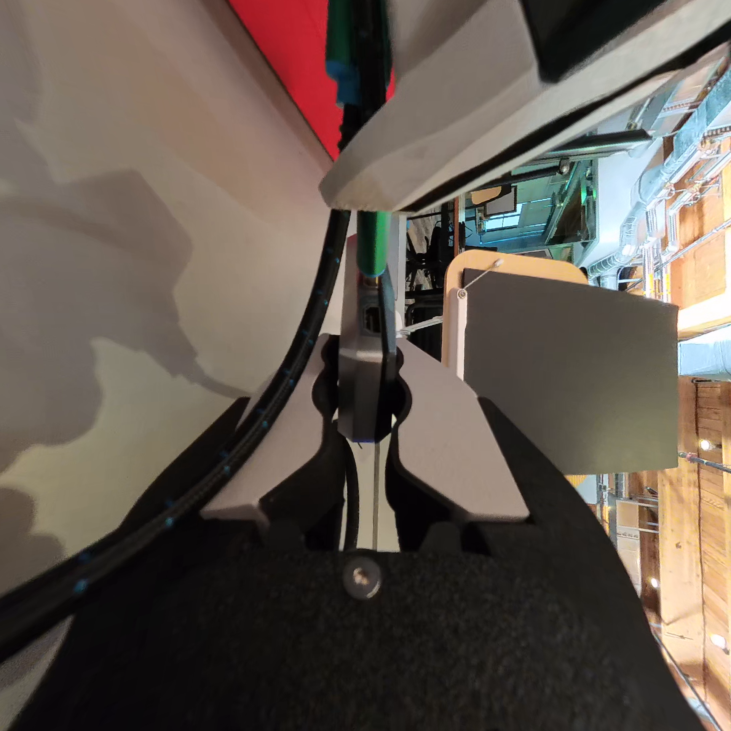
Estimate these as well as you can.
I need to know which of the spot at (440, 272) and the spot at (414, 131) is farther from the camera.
The spot at (440, 272)
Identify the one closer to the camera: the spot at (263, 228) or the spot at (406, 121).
The spot at (406, 121)
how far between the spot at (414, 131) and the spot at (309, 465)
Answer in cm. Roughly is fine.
About 7 cm
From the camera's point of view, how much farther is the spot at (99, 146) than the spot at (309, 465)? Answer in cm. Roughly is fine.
About 7 cm
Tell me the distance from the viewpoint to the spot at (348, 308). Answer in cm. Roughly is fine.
About 11 cm
